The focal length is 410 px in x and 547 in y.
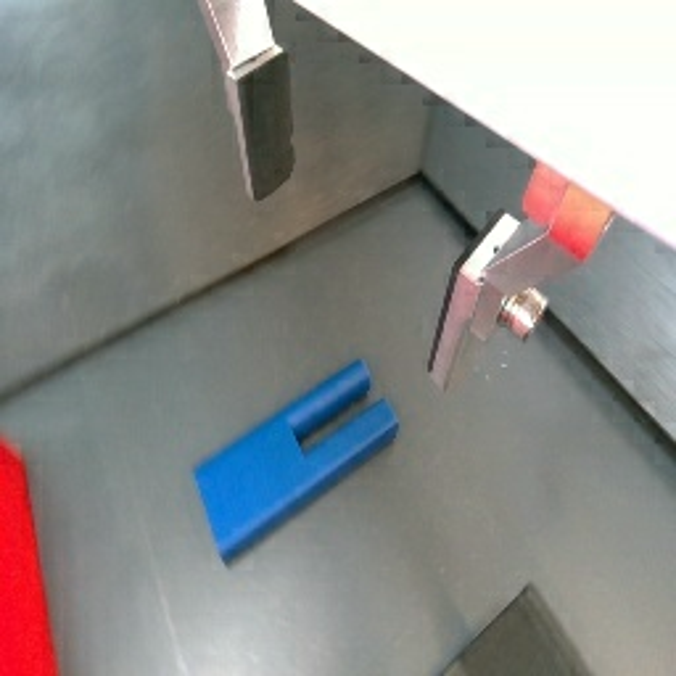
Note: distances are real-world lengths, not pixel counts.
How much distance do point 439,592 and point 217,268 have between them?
0.627 ft

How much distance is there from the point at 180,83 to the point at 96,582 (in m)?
0.211

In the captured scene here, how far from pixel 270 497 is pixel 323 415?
0.144 feet

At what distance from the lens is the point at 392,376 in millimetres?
245

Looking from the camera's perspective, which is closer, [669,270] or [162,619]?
[162,619]

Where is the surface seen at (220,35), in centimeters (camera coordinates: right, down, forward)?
(-3.3, -6.9, 12.4)

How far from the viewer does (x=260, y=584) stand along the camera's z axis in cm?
19.1

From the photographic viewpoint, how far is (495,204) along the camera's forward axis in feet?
0.931

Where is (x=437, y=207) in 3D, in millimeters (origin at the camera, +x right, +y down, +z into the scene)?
(82, -75, 316)

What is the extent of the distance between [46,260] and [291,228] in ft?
0.481

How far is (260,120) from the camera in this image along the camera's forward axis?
135 mm

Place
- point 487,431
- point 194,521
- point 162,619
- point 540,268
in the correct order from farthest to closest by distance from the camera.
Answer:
1. point 487,431
2. point 194,521
3. point 162,619
4. point 540,268

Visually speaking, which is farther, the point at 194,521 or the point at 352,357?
the point at 352,357

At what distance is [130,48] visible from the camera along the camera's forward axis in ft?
0.776

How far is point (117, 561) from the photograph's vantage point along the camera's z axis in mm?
195

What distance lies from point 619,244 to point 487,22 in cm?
22.9

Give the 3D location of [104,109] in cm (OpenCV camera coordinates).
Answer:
(-13.0, -9.8, 23.4)

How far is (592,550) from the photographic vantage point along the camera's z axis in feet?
0.655

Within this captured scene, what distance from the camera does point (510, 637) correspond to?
0.159m

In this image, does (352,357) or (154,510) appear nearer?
(154,510)

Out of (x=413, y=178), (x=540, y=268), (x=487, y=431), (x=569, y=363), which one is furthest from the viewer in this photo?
(x=413, y=178)

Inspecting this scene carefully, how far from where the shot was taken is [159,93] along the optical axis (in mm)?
245

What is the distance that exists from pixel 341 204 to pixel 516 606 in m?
0.215
